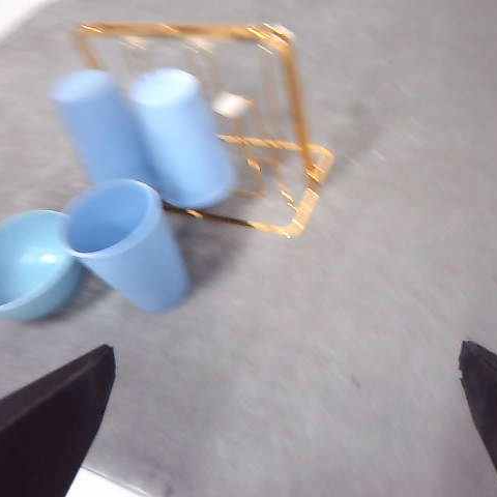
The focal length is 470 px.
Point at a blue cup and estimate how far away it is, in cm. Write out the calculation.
Position in the image: (103, 235)
Endpoints: (98, 184), (146, 310)
Span in pixels = √((146 - 98)² + (310 - 184)²) = 135 px
Physical span ≈ 12.1 cm
Distance = focal length · physical span / span in pixels = 470 · 12.1 / 135 = 42.1 cm
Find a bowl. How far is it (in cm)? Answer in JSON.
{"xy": [20, 273], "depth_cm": 48.9}
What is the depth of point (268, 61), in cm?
68.4
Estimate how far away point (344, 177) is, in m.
0.51
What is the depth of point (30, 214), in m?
0.49
